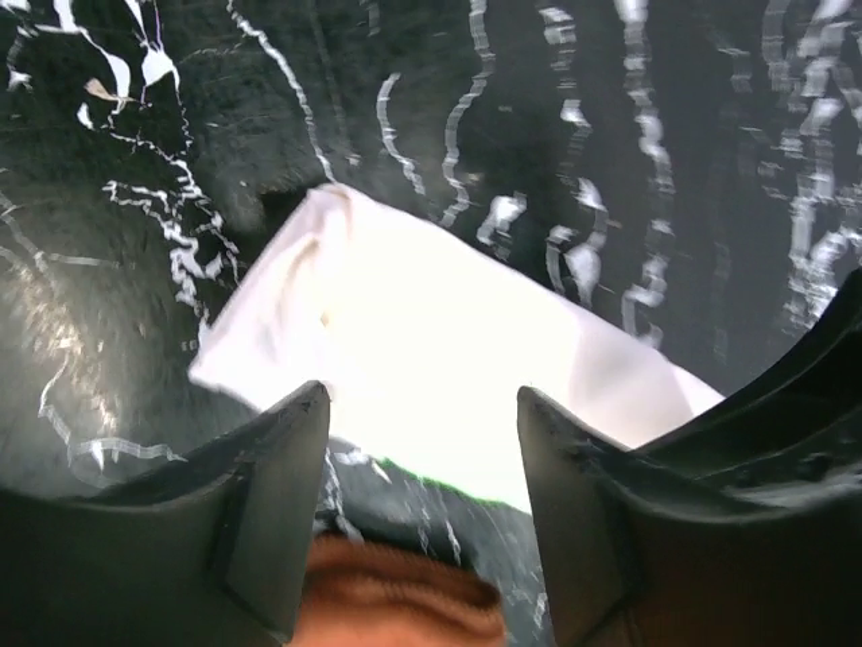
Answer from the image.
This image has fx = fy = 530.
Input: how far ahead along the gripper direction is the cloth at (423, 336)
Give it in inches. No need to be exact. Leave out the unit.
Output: 2
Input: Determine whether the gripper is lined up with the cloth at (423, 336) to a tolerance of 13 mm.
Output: No
